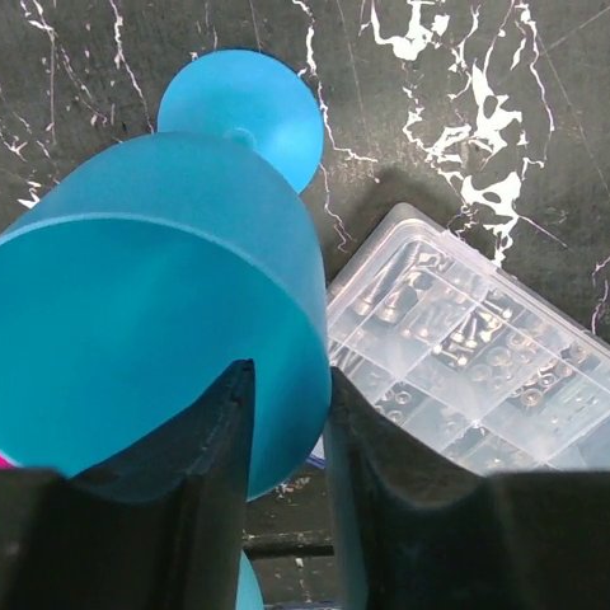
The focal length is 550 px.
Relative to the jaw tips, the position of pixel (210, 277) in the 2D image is higher.
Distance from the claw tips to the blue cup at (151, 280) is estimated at 5.6 centimeters.
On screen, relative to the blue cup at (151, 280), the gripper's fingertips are lower.
